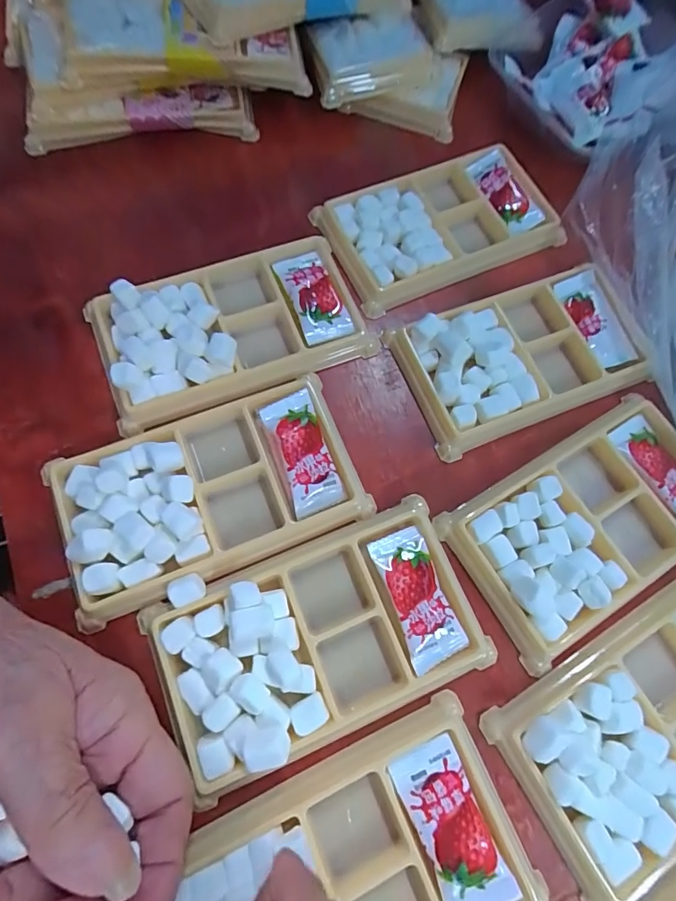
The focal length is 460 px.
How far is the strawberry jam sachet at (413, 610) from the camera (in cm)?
20.5
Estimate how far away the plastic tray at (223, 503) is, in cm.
20.7
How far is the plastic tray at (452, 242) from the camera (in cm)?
27.8
